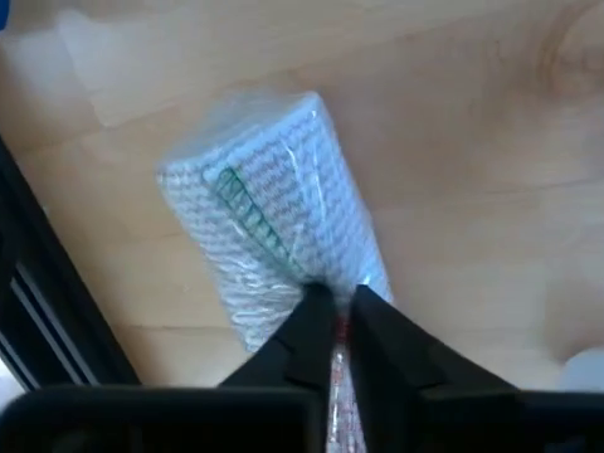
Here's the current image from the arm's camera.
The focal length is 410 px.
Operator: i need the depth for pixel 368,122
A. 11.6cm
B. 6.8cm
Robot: A
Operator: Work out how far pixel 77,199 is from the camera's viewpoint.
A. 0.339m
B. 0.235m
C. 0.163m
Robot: C
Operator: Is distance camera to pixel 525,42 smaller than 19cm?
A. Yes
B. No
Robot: A
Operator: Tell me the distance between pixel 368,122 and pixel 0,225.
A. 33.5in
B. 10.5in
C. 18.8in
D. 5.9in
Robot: D
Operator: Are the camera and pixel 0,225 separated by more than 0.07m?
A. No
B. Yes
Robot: B
